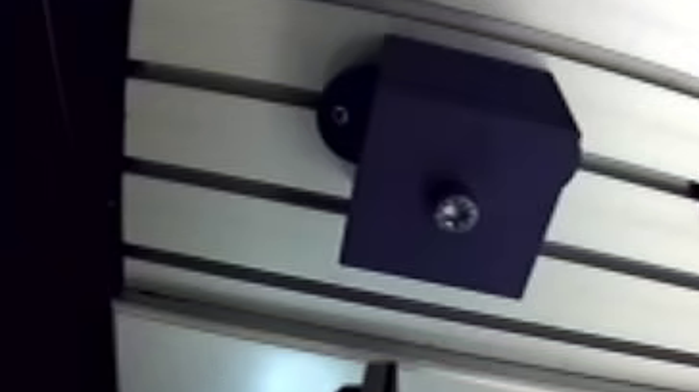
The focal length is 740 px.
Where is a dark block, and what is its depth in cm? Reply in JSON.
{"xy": [473, 135], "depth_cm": 25.6}
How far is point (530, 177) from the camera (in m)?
0.27
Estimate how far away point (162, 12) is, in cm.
28.9
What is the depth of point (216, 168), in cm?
33.5
